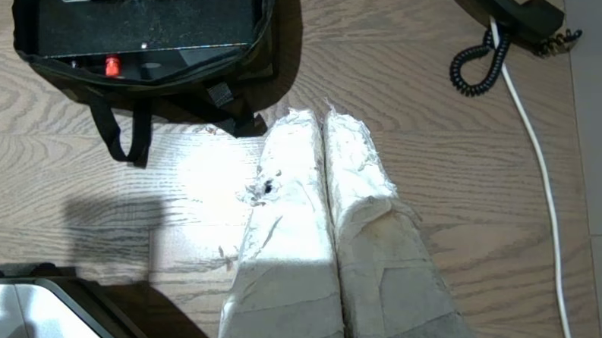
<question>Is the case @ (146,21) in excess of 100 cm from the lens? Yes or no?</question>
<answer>No.</answer>
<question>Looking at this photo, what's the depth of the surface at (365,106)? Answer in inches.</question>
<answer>28.2</answer>
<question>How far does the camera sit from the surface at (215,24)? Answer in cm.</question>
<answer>57.4</answer>
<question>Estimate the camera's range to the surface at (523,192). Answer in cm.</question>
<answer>70.0</answer>
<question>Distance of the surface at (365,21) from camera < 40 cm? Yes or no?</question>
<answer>No.</answer>
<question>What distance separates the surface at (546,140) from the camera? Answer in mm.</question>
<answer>709</answer>
